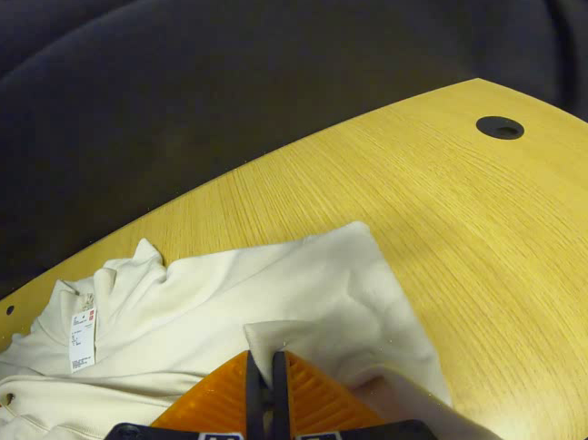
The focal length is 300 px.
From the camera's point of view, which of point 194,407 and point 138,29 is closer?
point 194,407

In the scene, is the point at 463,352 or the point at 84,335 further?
the point at 84,335

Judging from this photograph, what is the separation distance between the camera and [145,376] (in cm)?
14.8

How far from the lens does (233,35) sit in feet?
0.655

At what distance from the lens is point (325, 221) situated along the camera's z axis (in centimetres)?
22.0

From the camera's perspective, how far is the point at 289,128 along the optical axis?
30.6 cm

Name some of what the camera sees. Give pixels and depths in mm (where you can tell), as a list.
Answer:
- garment (235, 305): 174 mm
- table (534, 259)
- tag (82, 340): 191 mm

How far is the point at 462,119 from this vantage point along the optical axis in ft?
0.872

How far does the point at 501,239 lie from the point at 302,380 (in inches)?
6.00

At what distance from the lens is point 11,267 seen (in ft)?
0.846

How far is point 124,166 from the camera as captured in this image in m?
0.251

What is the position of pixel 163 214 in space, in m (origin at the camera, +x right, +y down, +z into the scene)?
(-0.145, -0.008, 0.302)

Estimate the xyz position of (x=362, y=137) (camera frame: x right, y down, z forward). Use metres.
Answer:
(0.074, -0.098, 0.291)

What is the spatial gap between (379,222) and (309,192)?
0.244 ft

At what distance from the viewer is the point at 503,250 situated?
14.7 centimetres

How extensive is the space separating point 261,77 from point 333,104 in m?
0.094

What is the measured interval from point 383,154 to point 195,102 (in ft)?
0.594

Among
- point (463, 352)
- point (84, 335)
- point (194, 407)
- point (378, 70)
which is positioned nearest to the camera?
point (194, 407)
